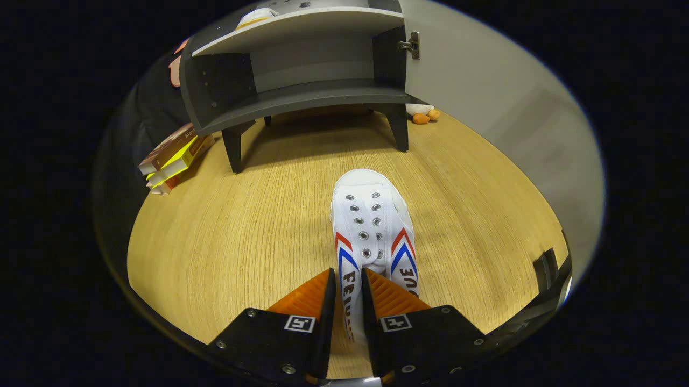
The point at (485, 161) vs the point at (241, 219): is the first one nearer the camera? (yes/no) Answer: No.
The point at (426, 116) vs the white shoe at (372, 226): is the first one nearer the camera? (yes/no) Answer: No.
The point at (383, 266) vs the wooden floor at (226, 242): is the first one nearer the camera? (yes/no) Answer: Yes.
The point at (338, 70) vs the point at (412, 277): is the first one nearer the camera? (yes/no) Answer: No.
